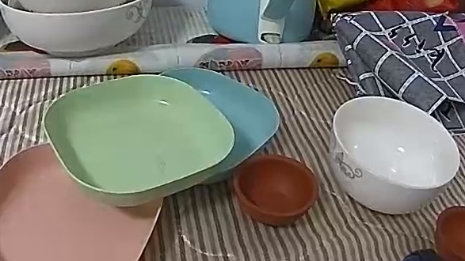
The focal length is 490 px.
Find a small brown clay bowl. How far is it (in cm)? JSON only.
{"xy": [276, 190], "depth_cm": 41.3}
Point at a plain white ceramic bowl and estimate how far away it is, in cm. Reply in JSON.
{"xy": [395, 154], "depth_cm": 44.0}
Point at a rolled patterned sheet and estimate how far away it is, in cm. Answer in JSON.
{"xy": [108, 63], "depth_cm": 54.3}
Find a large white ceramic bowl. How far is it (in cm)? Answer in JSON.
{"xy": [77, 24], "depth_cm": 50.9}
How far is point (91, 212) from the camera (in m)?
0.38
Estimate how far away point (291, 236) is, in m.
0.38
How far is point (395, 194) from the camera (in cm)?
36.2
